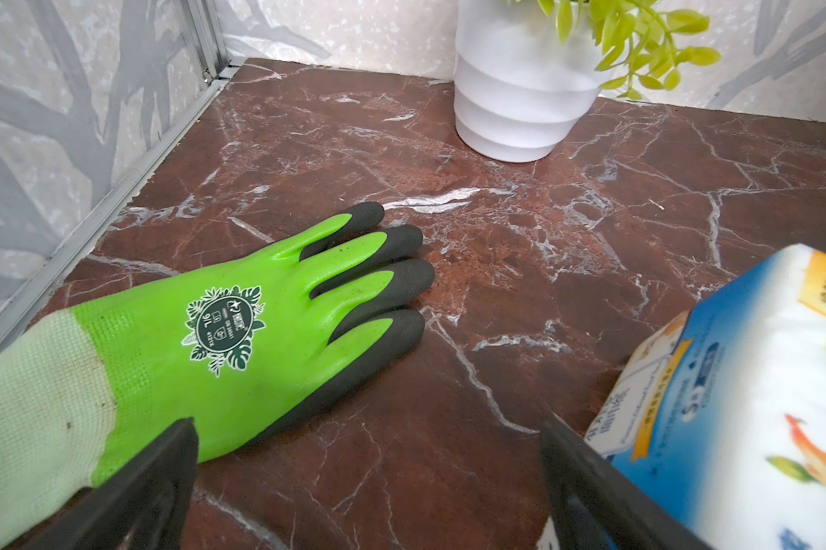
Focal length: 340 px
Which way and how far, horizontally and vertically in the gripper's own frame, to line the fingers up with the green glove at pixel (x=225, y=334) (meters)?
Left by 0.072 metres and down by 0.024 metres
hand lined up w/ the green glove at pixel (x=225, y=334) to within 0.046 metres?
No
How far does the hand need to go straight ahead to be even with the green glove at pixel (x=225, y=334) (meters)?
0.070 metres
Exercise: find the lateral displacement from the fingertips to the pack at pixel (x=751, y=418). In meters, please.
Right by 0.097 metres
